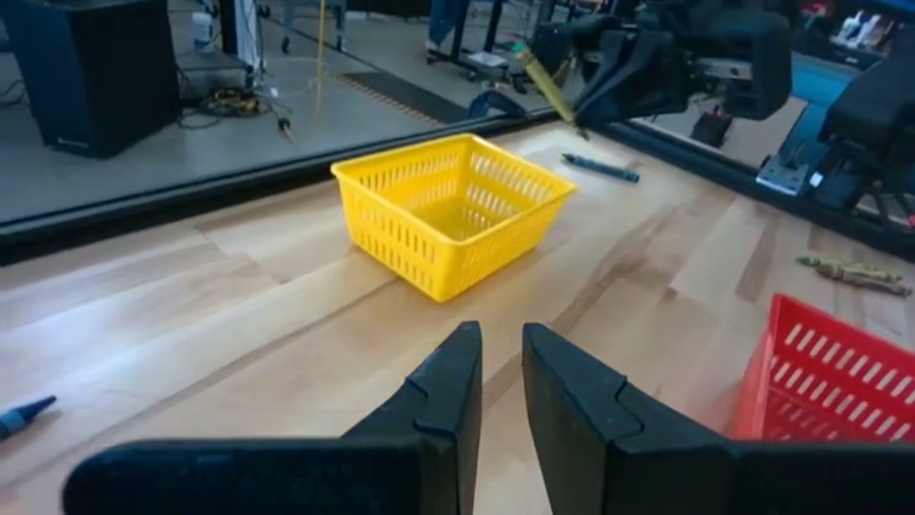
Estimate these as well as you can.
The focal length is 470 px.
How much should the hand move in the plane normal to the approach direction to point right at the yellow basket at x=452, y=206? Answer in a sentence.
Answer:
The sideways and vertical offset from the gripper's axis to the yellow basket at x=452, y=206 is 19 mm to the left and 38 mm down.
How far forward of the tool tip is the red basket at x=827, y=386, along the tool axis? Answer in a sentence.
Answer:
The approach depth from the fingertips to the red basket at x=827, y=386 is about 137 mm.
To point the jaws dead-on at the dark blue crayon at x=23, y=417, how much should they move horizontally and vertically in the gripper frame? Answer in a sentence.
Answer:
The sideways and vertical offset from the gripper's axis to the dark blue crayon at x=23, y=417 is 186 mm to the left and 66 mm down.
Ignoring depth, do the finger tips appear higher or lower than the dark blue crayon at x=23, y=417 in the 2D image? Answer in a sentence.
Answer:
The finger tips are higher in the 2D image.
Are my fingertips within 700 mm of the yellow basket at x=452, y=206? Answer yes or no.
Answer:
yes
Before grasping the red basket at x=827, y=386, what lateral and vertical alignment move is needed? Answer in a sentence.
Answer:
To face the red basket at x=827, y=386 head-on, the hand should translate 208 mm to the right and 108 mm down.
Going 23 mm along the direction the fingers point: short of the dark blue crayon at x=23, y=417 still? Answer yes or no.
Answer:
yes
